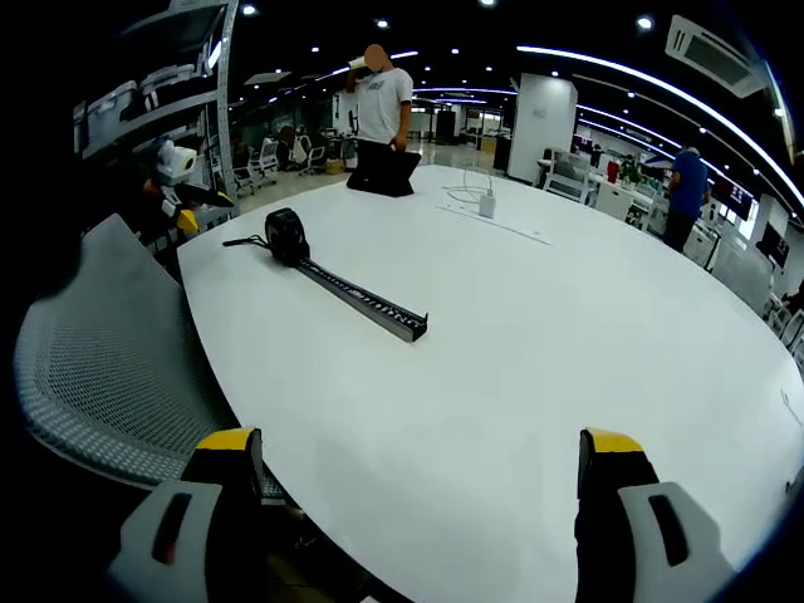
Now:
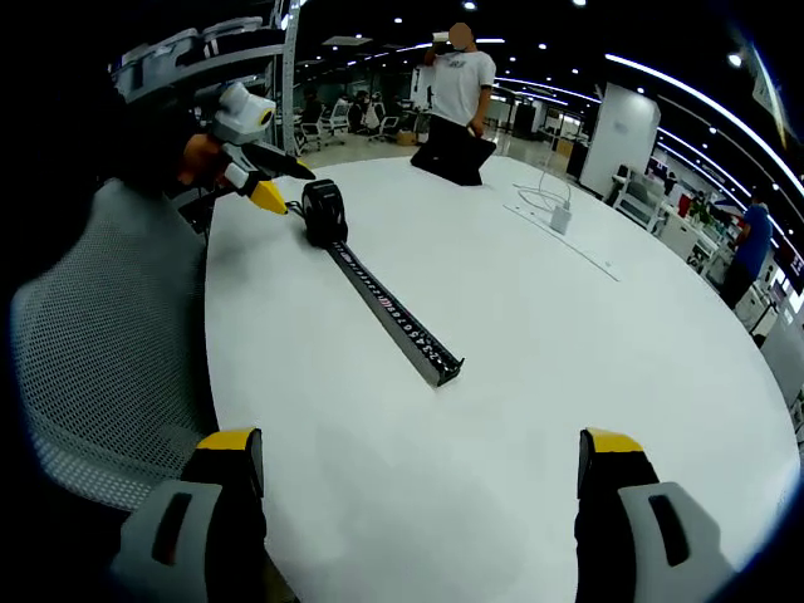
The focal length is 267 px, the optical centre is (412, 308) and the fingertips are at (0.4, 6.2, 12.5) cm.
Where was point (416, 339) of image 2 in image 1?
[387, 312]
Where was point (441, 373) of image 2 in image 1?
[414, 330]
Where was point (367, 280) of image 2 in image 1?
[336, 281]
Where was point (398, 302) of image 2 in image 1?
[366, 290]
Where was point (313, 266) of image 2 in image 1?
[286, 283]
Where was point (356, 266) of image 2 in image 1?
[324, 274]
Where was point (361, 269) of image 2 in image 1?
[328, 275]
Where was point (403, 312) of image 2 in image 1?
[372, 296]
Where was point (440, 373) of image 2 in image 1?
[413, 330]
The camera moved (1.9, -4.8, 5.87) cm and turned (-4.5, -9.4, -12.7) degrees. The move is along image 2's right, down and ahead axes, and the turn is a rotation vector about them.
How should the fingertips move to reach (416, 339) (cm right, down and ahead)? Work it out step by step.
Match in image 1: (387, 312)
Lens distortion: small
With the camera's turn undone = (387, 312) rotated by (4.5, 9.4, 12.7) degrees = (433, 290)
Parallax in y = 290 − 339 = -49 px
Pixels from centre = 290 − 308 = -18 px
Depth = (focal length × move down − pixels from centre × move ahead) ÷ parallax = (267 × (-4.8) − (-18) × 5.87) ÷ (-49) = (-1281.6 − (-105.66)) ÷ (-49) = -1175.94 ÷ (-49) = 24.0 cm
Right of the camera = (x − centre x) × depth ÷ focal length = (416 − 412) × 24.0 ÷ 267 = 0.4 cm
Down from the camera = (y − centre y) × depth ÷ focal length = (339 − 308) × 24.0 ÷ 267 = 2.8 cm
Offset = (right, down, depth) − fingertips = (0.4, 2.8, 24.0) − (0.4, 6.2, 12.5) = (0.0, -3.4, 11.5) cm
Would the fingertips close on that exact spot? no
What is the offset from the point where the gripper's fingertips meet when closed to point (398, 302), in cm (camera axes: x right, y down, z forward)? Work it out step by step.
Match in image 1: (366, 290)
Lens distortion: small
With the camera's turn undone = (366, 290) rotated by (4.5, 9.4, 12.7) degrees = (417, 264)
Parallax in y = 264 − 302 = -38 px
Pixels from centre = 264 − 308 = -44 px
Depth = (focal length × move down − pixels from centre × move ahead) ÷ parallax = (267 × (-4.8) − (-44) × 5.87) ÷ (-38) = (-1281.6 − (-258.28)) ÷ (-38) = -1023.32 ÷ (-38) = 26.9 cm
Right of the camera = (x − centre x) × depth ÷ focal length = (398 − 412) × 26.9 ÷ 267 = -1.4 cm
Down from the camera = (y − centre y) × depth ÷ focal length = (302 − 308) × 26.9 ÷ 267 = -0.6 cm
Offset = (right, down, depth) − fingertips = (-1.4, -0.6, 26.9) − (0.4, 6.2, 12.5) = (-1.8, -6.8, 14.4) cm
Would the fingertips close on that exact spot? no
